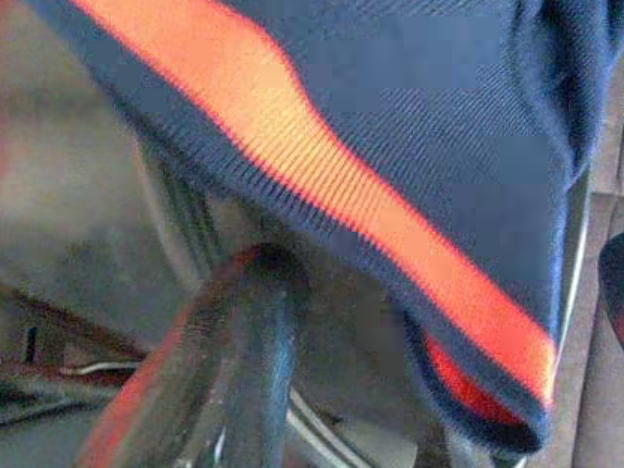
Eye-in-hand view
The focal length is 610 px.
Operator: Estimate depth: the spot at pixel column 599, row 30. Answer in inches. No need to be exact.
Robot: 4
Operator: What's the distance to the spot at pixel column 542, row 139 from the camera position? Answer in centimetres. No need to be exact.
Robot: 11
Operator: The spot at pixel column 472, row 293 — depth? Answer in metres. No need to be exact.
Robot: 0.10
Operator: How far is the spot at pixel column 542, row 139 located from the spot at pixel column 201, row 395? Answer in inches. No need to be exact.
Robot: 3
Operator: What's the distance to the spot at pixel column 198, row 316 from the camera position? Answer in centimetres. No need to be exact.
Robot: 8
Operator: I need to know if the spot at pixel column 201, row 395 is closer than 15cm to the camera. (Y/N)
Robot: Y
